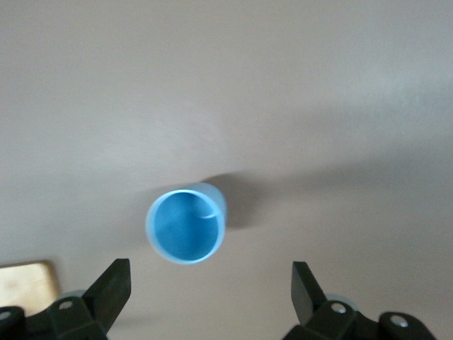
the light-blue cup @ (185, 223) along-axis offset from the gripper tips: 7.7 inches.
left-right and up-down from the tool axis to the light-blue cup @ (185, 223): Left 1.8 inches; down 0.8 inches.
